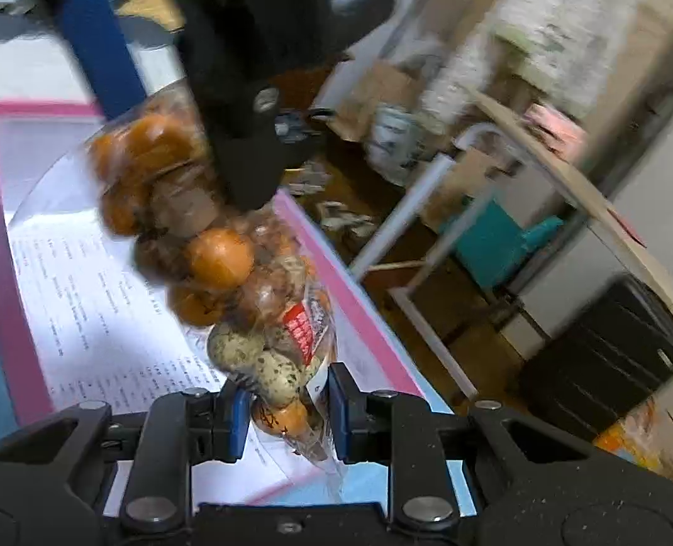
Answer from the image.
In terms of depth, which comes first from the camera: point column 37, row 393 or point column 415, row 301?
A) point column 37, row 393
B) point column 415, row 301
A
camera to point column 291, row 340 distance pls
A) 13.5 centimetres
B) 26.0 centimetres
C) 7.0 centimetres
A
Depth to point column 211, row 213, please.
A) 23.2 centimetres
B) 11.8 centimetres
B
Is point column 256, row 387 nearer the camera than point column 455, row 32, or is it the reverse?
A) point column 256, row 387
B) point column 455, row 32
A
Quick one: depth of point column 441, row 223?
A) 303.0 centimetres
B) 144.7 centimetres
B
